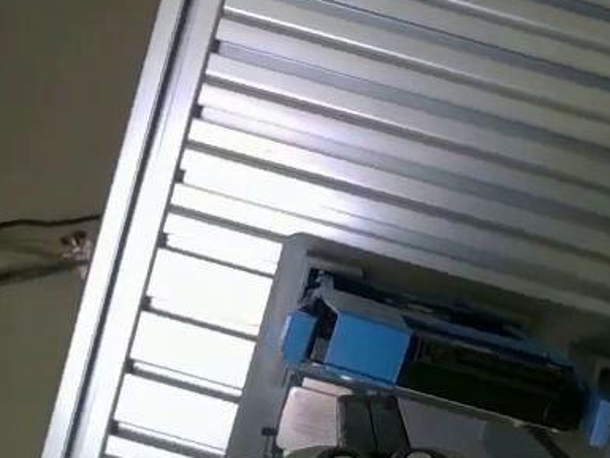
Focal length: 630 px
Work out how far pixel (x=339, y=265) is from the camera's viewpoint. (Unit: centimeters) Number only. 35.4
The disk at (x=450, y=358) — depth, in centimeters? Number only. 21.9
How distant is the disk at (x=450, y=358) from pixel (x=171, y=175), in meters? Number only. 0.218
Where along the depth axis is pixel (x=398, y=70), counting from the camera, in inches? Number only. 14.6
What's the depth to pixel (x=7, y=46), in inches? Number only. 46.4
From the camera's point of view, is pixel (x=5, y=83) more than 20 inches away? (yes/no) Yes
